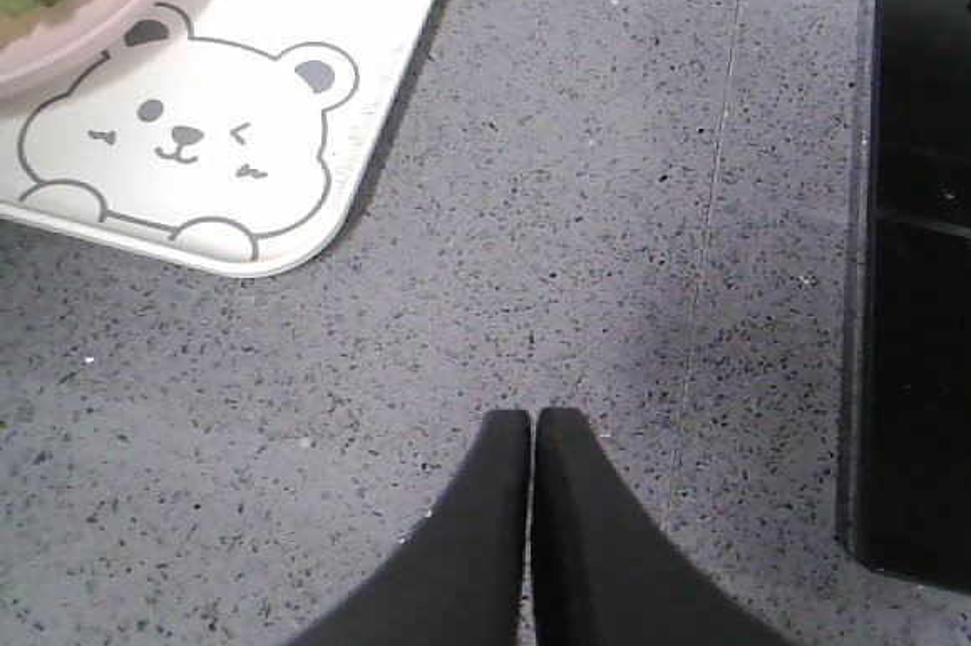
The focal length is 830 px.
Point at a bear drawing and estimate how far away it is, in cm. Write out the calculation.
Location: (188, 138)
Opposite edges: (57, 94), (323, 163)
Size in the image = √((323 - 57)² + (163 - 94)²) = 275 px
Real size ≈ 10.5 cm
Depth = focal length × real size / size in the image = 830 × 10.5 / 275 = 31.7 cm
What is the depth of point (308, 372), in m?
0.279
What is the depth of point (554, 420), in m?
0.113
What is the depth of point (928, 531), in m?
0.264
